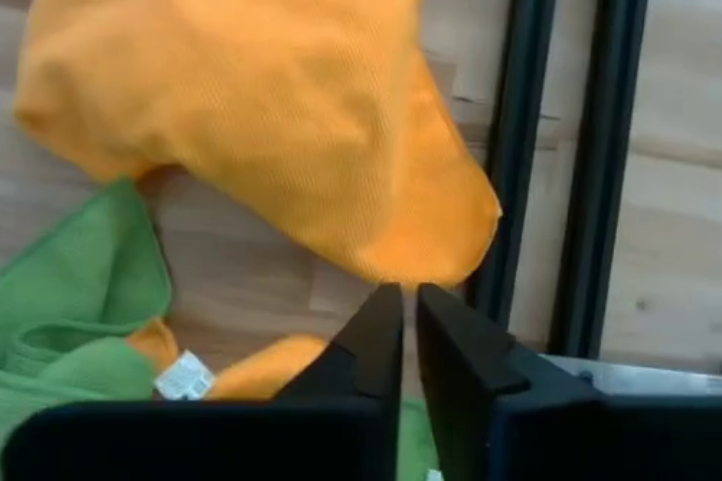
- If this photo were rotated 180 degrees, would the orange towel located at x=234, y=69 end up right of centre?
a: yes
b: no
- a
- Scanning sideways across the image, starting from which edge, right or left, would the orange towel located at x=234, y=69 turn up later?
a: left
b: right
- b
